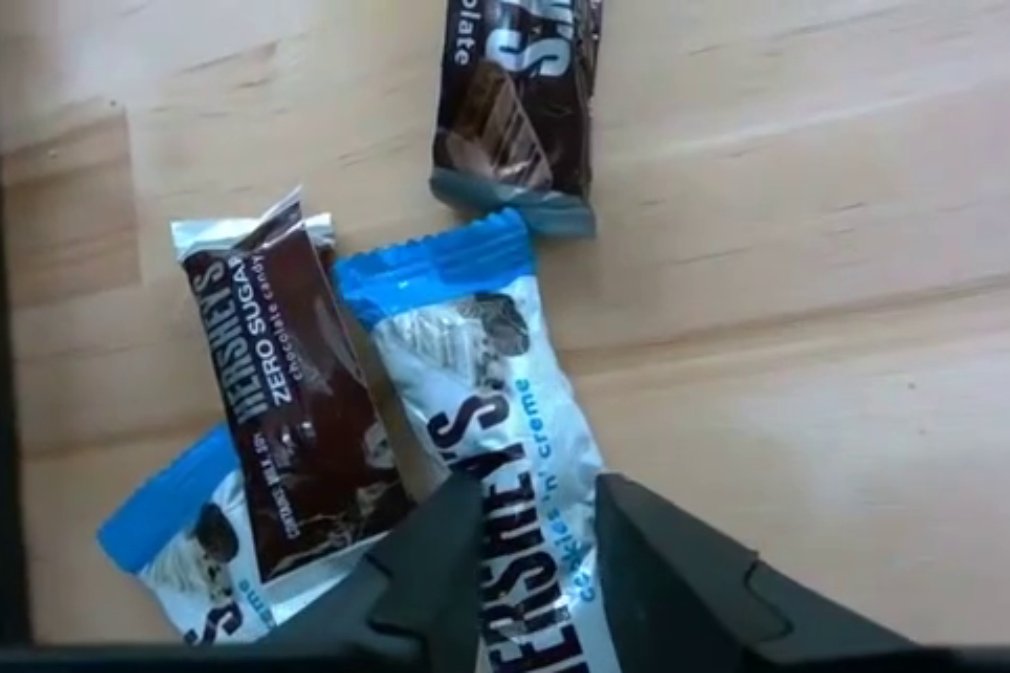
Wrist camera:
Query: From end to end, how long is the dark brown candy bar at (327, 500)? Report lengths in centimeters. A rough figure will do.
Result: 6 cm.
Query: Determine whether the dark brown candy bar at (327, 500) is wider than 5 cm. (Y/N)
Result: N.
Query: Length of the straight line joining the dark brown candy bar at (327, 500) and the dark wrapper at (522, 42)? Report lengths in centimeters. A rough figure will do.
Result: 8 cm.
